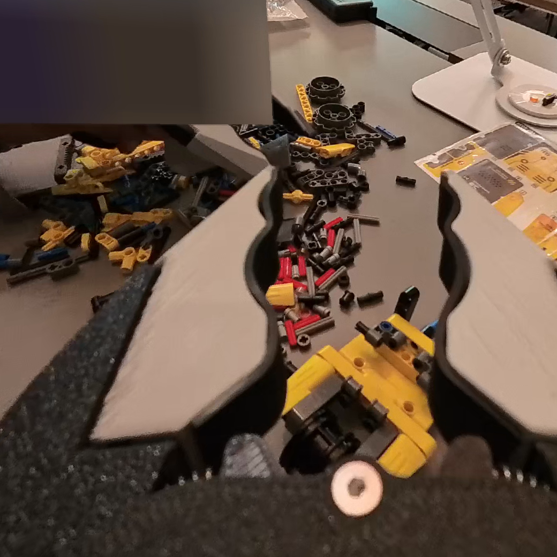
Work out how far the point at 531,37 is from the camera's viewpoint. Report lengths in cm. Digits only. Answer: 48
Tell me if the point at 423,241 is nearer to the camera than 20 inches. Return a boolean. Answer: true
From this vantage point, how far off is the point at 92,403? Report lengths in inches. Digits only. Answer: 3
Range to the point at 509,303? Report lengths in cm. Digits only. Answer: 8
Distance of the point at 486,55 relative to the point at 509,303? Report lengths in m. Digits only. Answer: 0.50
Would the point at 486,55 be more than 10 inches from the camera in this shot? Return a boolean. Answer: true
